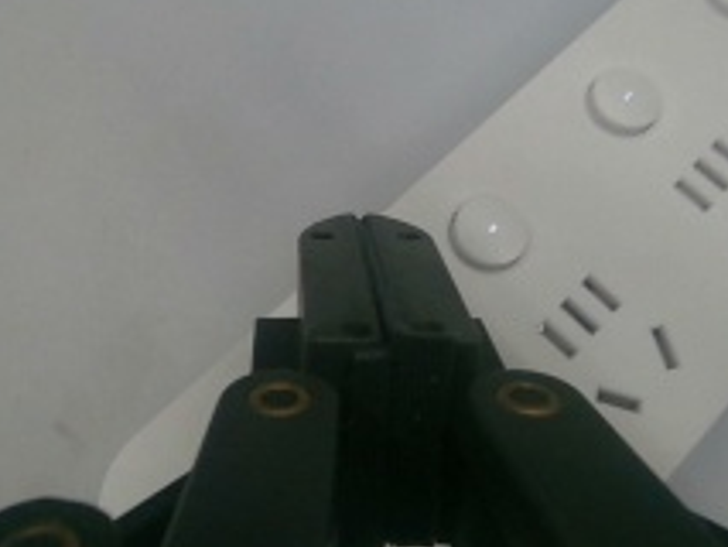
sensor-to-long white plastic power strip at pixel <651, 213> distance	14.7 centimetres
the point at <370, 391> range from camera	7.6 centimetres
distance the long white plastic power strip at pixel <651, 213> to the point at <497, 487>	9.7 centimetres
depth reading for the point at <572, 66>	15.6 centimetres
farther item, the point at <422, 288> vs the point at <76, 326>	The point at <76, 326>
